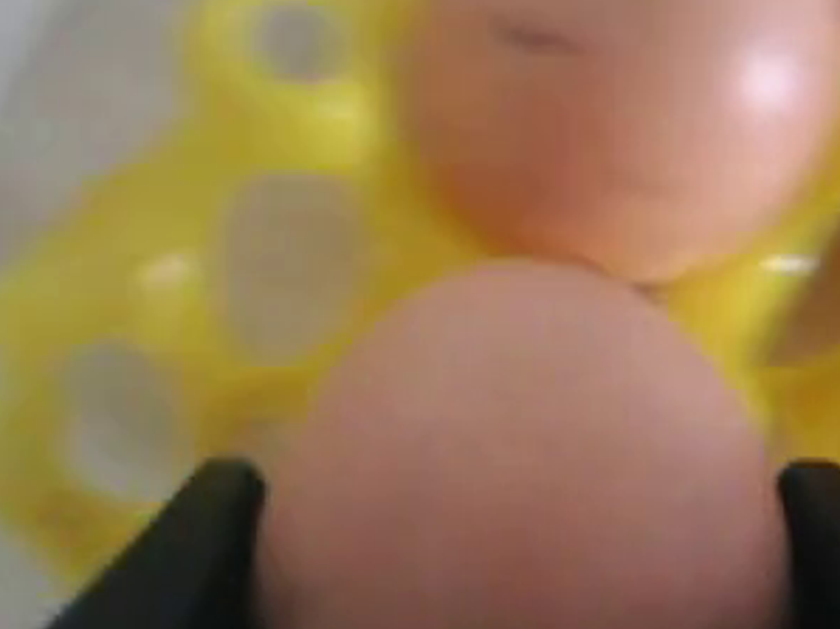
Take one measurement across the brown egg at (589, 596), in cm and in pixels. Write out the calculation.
Physical span ≈ 3.8 cm
Opposite edges: (260, 596), (785, 596)
Span in the image = 785 - 260 = 525 px
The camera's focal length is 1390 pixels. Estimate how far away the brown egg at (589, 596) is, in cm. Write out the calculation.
Distance from the camera = focal length * physical span / span in the image = 1390 * 3.8 / 525 = 10.1 cm
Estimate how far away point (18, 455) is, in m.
0.148
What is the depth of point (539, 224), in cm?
13.3
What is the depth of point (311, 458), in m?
0.104
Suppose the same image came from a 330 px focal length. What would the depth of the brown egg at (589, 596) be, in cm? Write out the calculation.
Distance from the camera = focal length * physical span / span in the image = 330 * 3.8 / 525 = 2.4 cm
